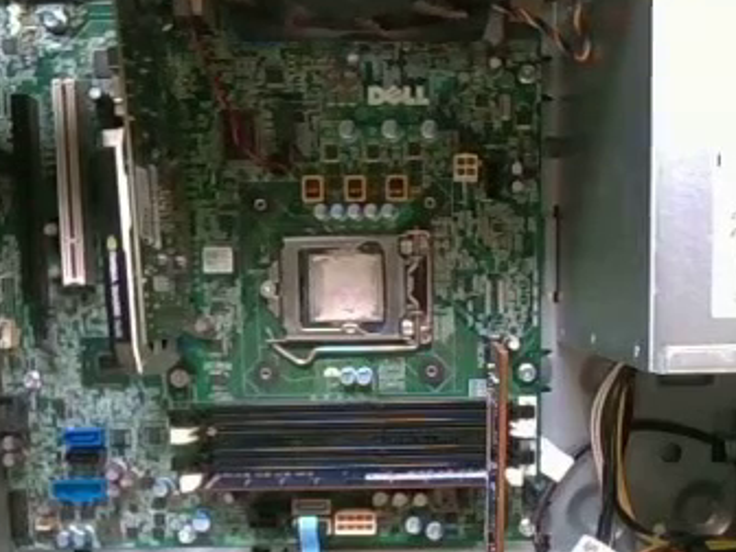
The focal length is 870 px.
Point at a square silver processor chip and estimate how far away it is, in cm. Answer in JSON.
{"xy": [345, 277], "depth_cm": 38.4}
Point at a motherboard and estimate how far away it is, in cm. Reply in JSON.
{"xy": [266, 248], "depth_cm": 38.7}
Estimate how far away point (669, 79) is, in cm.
24.4
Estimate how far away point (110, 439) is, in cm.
39.5
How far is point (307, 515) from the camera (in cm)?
38.9
